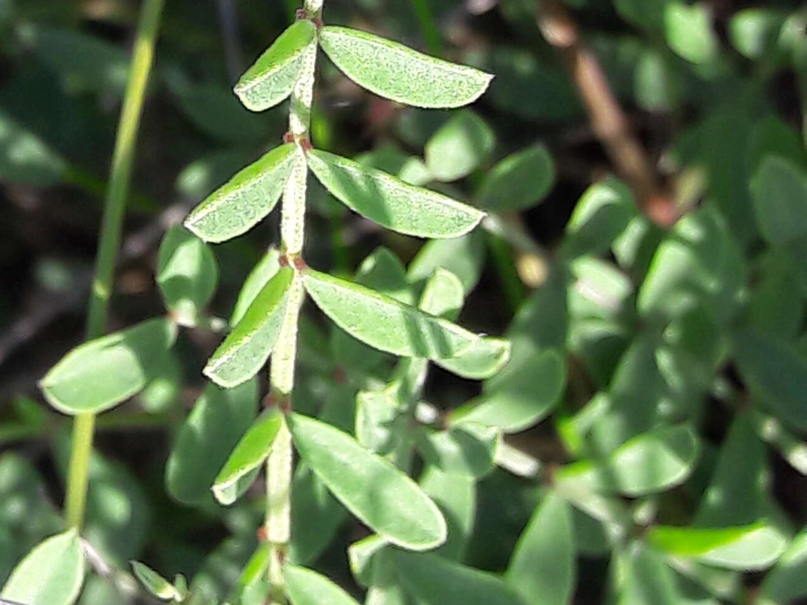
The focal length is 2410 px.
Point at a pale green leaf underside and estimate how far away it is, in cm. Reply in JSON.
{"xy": [392, 198], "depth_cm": 14.6}
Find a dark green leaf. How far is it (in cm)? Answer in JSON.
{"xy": [369, 484], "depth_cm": 15.7}
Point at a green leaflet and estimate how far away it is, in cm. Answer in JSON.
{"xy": [539, 591], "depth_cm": 17.6}
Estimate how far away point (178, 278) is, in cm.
16.8
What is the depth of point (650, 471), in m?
0.177
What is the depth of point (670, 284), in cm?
19.2
